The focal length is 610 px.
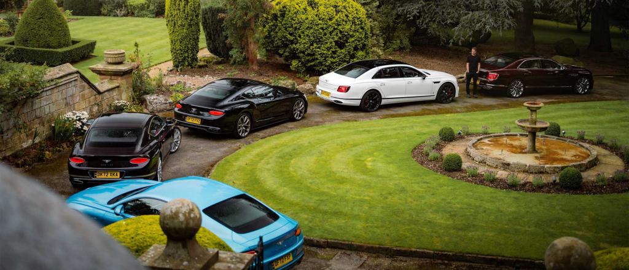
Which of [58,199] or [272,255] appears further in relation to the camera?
[272,255]

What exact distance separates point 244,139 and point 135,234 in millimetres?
10780

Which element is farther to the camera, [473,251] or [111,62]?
[111,62]

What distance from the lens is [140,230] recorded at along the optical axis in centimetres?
635

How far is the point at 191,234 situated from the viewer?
4.12m

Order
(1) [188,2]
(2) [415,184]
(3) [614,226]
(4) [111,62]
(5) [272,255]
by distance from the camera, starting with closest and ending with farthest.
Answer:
1. (5) [272,255]
2. (3) [614,226]
3. (2) [415,184]
4. (4) [111,62]
5. (1) [188,2]

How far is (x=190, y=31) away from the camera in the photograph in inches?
949

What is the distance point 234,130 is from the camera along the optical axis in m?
16.7

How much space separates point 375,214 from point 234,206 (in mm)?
3209

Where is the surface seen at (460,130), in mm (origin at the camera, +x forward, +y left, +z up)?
(17281, -4117, 139)

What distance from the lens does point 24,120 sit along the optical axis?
15.1m

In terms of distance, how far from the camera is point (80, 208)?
31.9ft

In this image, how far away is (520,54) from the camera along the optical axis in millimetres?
24391

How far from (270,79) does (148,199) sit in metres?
14.5

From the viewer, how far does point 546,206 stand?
38.4 ft

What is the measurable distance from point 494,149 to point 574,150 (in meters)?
1.89

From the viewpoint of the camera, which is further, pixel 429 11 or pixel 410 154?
pixel 429 11

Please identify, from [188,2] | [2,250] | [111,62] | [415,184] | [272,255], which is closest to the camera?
[2,250]

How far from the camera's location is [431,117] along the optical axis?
64.7ft

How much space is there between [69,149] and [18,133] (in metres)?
1.29

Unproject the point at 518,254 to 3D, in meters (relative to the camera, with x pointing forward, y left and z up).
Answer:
(9.73, -3.23, -1.89)

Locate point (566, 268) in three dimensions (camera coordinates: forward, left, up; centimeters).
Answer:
(393, -161, -85)

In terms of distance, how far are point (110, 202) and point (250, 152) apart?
6.03 meters
